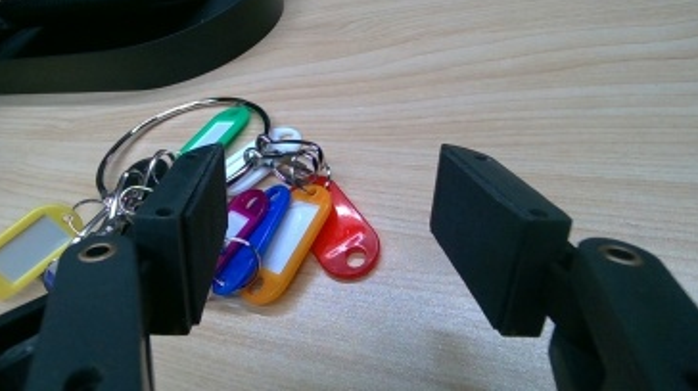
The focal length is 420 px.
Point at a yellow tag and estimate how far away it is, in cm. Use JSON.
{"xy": [8, 263], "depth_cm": 15.6}
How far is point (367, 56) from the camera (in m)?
0.229
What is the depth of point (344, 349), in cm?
12.2
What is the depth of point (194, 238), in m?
0.075
